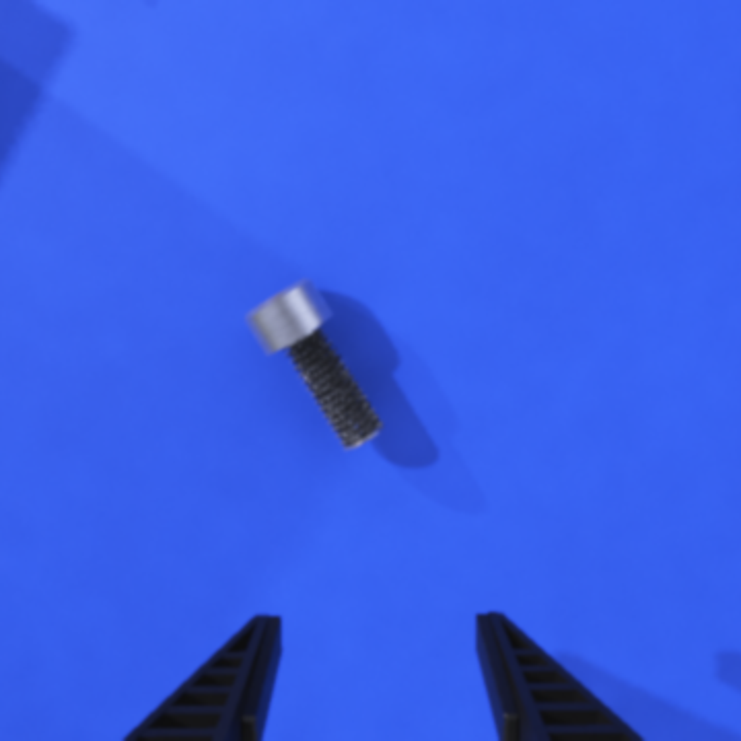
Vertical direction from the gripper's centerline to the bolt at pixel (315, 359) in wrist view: Up.
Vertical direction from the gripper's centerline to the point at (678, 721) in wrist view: Down.
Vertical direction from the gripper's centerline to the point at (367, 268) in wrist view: Up.
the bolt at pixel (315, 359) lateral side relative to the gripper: Left.
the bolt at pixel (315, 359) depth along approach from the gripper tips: 4.5 cm.
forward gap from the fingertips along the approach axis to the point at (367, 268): 5.7 cm.
